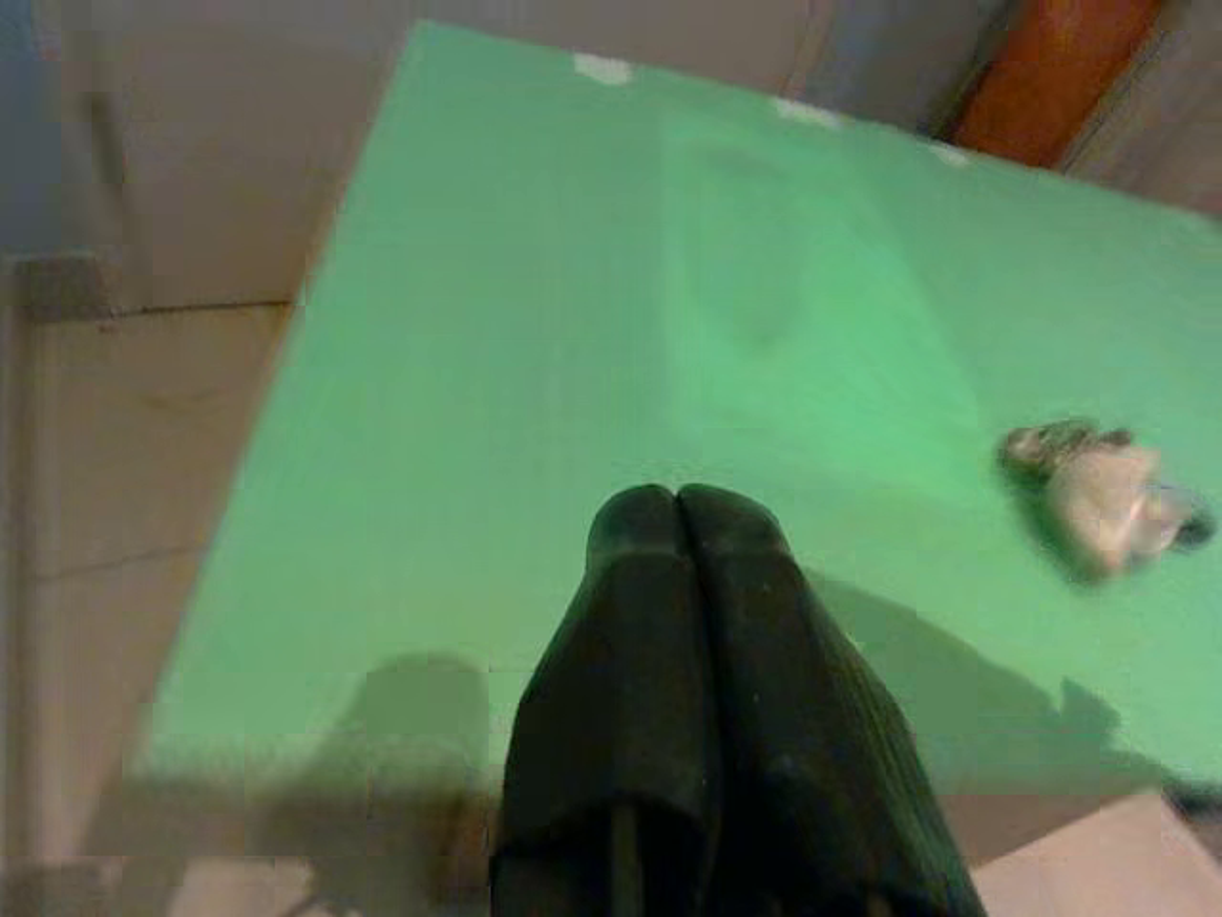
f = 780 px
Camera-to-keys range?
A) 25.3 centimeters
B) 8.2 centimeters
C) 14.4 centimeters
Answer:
A)
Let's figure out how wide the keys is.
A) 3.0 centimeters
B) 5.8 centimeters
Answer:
B)
